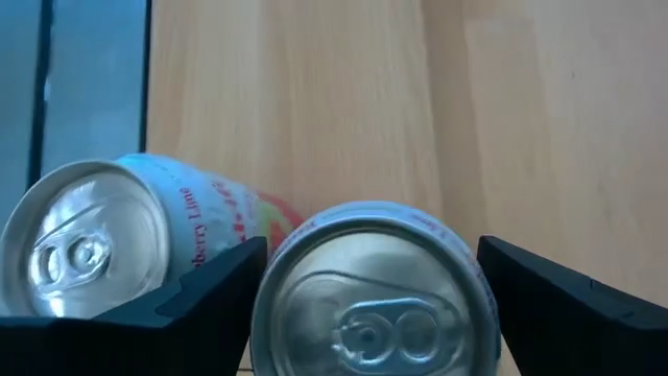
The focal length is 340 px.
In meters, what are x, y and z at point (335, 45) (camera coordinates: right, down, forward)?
(-0.001, -0.097, 0.225)

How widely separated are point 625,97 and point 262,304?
27.1 cm

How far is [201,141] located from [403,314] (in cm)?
20.1

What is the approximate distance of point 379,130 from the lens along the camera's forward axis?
210 mm

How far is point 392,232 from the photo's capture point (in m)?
0.082

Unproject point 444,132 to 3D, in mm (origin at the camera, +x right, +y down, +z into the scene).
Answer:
(78, -43, 245)

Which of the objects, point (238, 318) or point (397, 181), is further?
point (397, 181)

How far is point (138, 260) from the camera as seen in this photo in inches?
3.70

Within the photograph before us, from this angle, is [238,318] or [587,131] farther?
[587,131]

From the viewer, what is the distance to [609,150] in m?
0.222

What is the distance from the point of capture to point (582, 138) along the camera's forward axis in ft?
0.742

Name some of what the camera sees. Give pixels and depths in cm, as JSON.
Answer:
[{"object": "pink can", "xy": [372, 312], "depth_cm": 7.8}]

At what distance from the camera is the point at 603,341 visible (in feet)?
0.197

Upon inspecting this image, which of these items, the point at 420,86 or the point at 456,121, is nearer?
the point at 420,86

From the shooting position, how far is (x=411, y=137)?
0.673ft

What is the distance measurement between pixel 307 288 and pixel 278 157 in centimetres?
15.0

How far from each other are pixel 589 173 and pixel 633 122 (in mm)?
44

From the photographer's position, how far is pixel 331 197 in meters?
0.209
